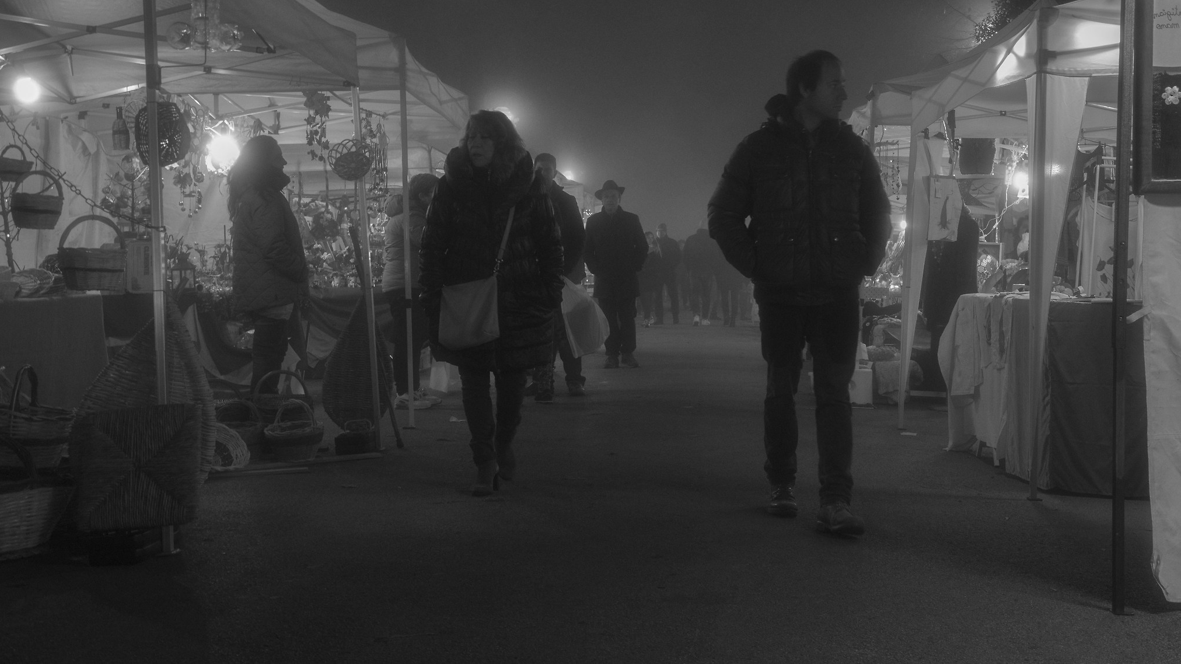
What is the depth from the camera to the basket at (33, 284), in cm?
665.0
